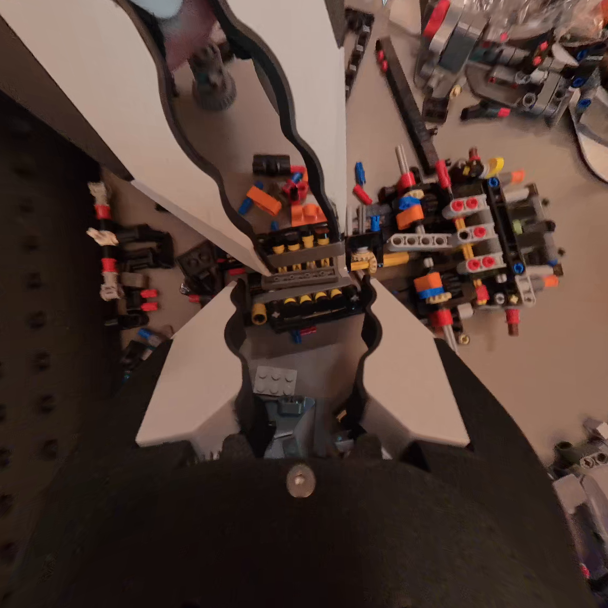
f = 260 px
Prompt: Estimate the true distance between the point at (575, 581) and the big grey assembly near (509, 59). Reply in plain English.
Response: The 3D distance between the point at (575, 581) and the big grey assembly near (509, 59) comes to 26.0 cm.

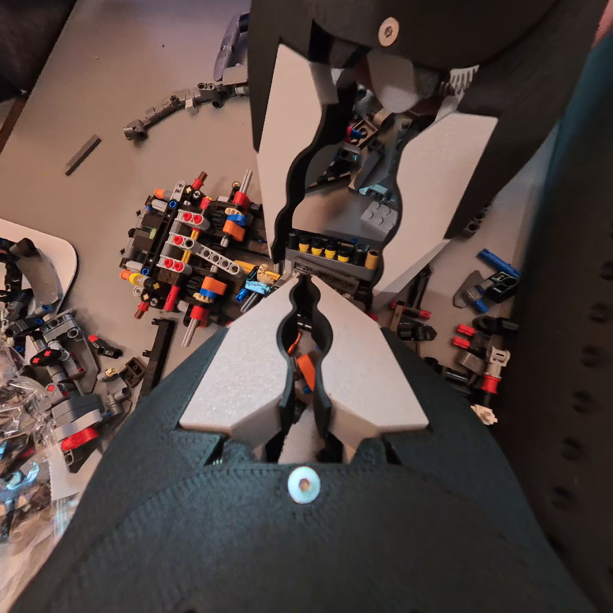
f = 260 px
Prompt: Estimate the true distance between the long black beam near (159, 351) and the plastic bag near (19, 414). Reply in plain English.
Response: The 3D distance between the long black beam near (159, 351) and the plastic bag near (19, 414) comes to 10.3 cm.

